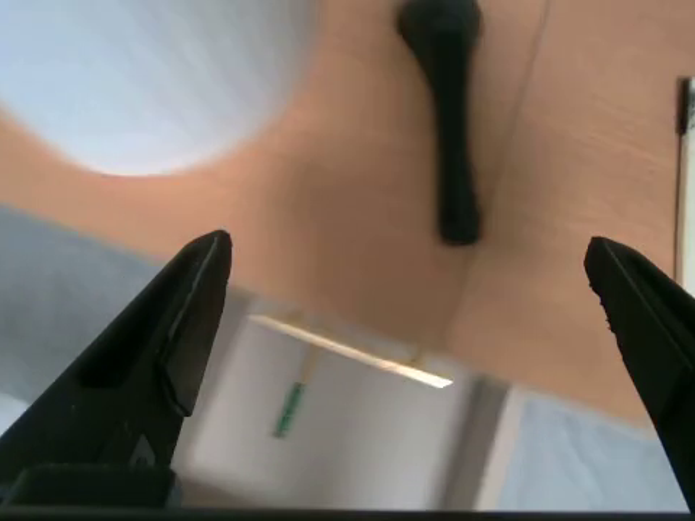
lens-to-spot at pixel (70, 288) distance (metres)	1.126
the spoon z distance from camera (metres)	0.251
